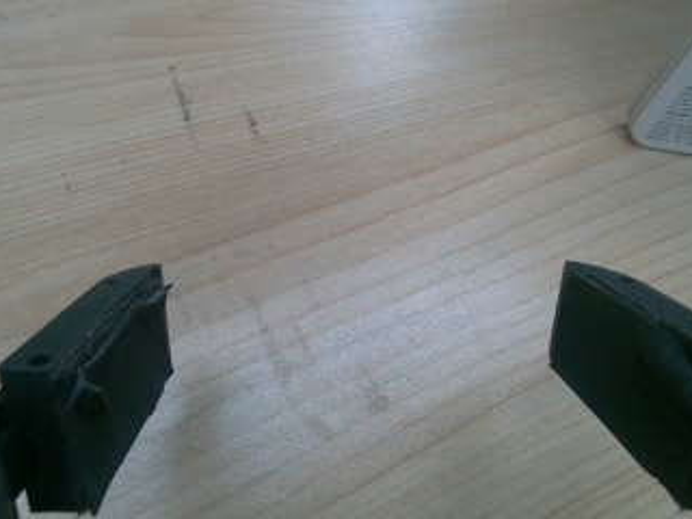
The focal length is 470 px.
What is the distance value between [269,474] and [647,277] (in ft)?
0.417

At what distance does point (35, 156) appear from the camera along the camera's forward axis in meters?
0.147

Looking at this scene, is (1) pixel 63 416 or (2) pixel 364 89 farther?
(2) pixel 364 89

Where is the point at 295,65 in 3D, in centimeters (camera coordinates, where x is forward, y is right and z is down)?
(18.0, -2.0, -7.5)

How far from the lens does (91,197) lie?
0.142 metres

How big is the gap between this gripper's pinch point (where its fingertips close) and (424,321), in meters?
0.032

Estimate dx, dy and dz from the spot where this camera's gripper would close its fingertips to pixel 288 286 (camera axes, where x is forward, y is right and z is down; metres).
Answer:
(0.022, -0.018, 0.000)

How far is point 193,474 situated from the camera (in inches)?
4.30

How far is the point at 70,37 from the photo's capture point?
176 millimetres

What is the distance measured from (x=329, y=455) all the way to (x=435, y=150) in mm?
107

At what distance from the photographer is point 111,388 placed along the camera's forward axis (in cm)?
7.0

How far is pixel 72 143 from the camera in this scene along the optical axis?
151mm

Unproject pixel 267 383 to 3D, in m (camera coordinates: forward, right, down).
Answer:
(0.122, -0.021, 0.033)

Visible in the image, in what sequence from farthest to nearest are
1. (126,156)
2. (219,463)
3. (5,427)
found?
(126,156)
(219,463)
(5,427)

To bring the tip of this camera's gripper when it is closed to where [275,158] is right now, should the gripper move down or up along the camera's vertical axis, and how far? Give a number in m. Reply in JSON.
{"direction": "up", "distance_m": 0.041}

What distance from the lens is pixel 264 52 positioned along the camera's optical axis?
182 mm

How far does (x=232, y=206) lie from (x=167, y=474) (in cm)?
7.8

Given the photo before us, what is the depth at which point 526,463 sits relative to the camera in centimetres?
12.0

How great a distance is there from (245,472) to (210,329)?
1.49 inches

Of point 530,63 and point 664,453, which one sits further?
point 530,63

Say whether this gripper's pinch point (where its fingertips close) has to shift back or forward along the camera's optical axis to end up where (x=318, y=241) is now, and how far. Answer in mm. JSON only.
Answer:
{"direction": "forward", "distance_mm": 30}

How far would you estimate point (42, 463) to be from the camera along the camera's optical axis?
5.9 centimetres

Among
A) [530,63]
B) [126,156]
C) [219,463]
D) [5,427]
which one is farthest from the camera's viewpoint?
[530,63]

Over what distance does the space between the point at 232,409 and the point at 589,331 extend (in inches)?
3.25

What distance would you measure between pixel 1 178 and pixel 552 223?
17.9cm

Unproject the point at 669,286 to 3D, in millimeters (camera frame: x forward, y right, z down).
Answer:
(151, 99, 8)

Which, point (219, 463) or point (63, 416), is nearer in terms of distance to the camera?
point (63, 416)
